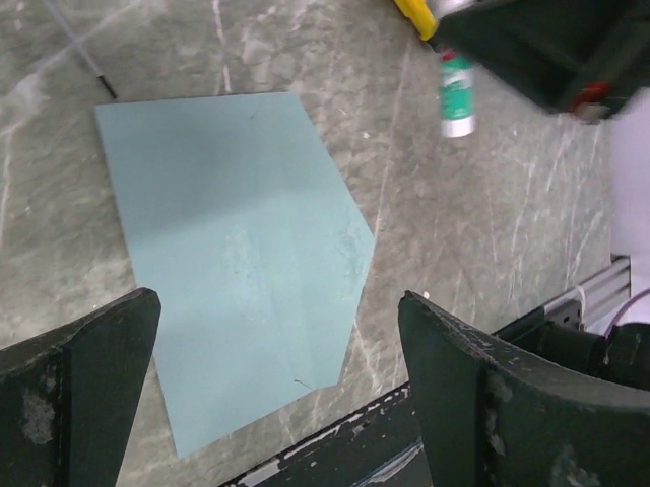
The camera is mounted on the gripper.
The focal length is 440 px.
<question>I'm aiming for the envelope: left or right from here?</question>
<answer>left</answer>
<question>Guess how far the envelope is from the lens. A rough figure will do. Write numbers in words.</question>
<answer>twenty-nine centimetres</answer>
